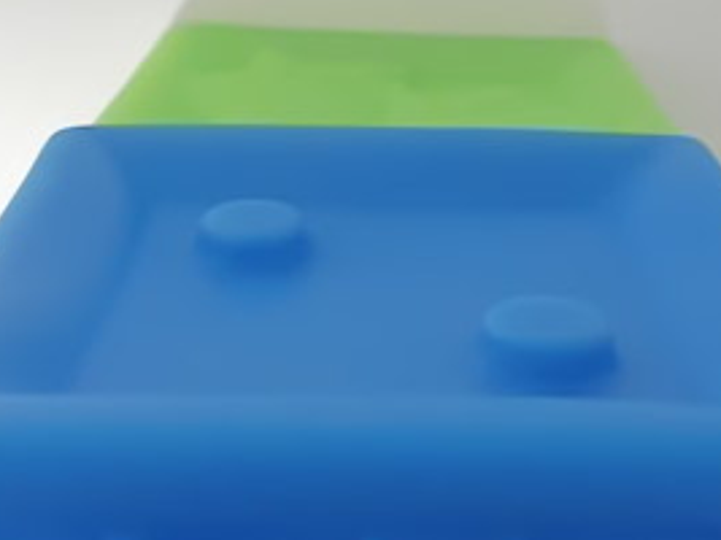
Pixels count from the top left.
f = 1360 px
Q: The point at 365,422 to the point at 106,22, how far? Answer in centimetres. Just the number.
A: 10.1
Q: What's the camera-distance offset of the point at 174,55 beyond the point at 438,265? Answer in centimetres. Just the number.
A: 5.7
Q: Estimate depth: the point at 106,22. Answer in centimetres. Just the number.
A: 15.9
Q: Depth to the point at 365,422, please. Answer in centimetres. Just the number.
A: 6.9
Q: I want to know how far the point at 541,76 is from the camera. Answer in centimetres. Just the number.
A: 14.7
Q: Quick check: how far is the point at 438,265 from the point at 287,193? Answer in centimetres. Just the number.
A: 1.6
